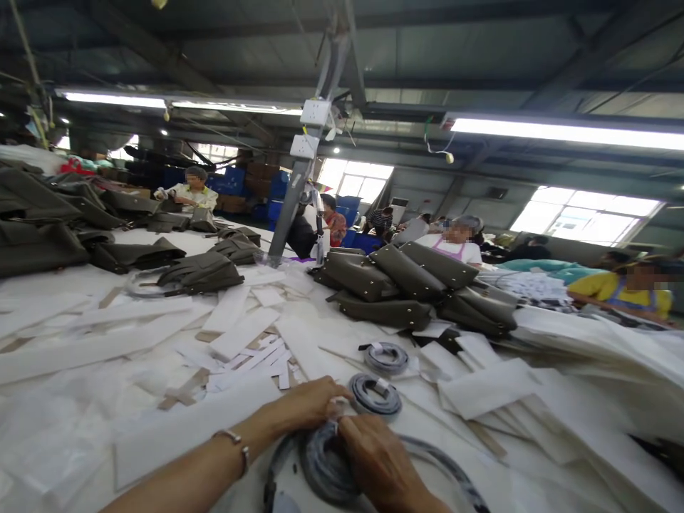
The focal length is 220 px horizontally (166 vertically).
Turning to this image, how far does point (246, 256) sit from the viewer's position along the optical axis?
105.5cm

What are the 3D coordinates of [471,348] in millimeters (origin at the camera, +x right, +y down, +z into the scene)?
(320, 308, 633)

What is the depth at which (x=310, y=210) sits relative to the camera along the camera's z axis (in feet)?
3.043

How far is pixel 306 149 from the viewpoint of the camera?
0.723 m

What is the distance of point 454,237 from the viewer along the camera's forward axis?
194.6cm

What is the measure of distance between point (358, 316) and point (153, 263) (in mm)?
848

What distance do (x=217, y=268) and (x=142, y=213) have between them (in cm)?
104.3

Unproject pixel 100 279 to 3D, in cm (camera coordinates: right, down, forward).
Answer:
(-78.6, 10.1, 60.4)

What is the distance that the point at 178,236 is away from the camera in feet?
3.980

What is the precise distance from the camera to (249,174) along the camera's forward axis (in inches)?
267.74

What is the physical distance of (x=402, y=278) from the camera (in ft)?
2.545

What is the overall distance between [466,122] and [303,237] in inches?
41.40

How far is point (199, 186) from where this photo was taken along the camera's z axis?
1.972 m

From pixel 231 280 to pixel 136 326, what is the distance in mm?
265

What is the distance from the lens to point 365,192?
7726mm

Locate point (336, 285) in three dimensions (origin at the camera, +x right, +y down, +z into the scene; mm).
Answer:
(-28, 147, 862)

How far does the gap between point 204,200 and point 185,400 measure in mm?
2348

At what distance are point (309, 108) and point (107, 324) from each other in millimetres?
985
